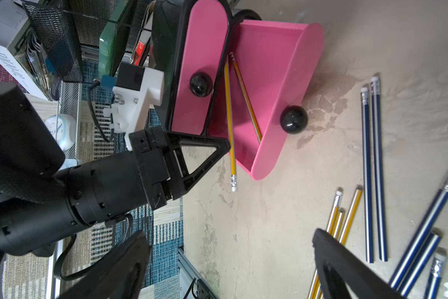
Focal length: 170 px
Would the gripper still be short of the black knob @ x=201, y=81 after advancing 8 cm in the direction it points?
Yes.
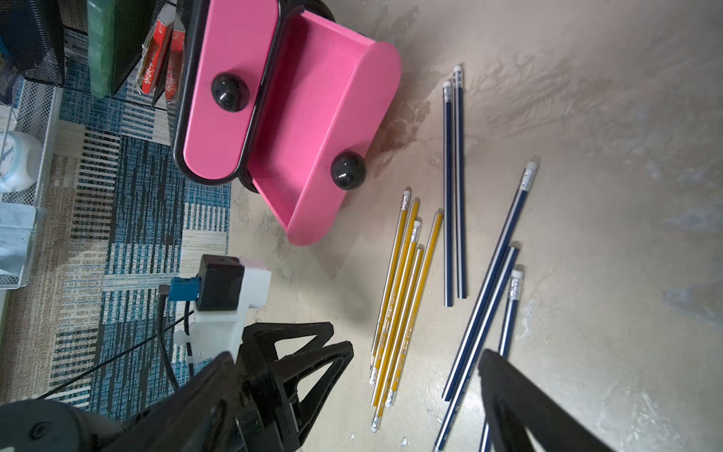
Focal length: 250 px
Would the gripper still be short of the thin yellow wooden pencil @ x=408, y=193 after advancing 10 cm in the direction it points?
Yes.
